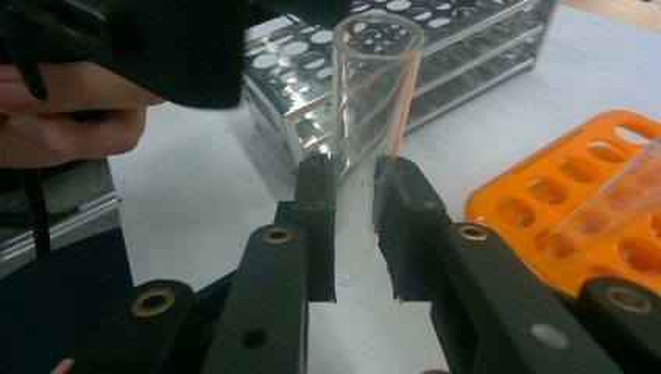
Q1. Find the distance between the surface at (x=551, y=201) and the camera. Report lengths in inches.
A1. approx. 6.6 in

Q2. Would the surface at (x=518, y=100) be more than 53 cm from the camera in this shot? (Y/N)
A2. N

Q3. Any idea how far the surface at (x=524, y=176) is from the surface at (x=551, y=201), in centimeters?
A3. approx. 1.7 cm

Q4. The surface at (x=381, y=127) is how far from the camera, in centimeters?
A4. approx. 7.4 cm

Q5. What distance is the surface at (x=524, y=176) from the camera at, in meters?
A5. approx. 0.175 m

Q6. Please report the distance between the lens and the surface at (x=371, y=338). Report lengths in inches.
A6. approx. 7.1 in

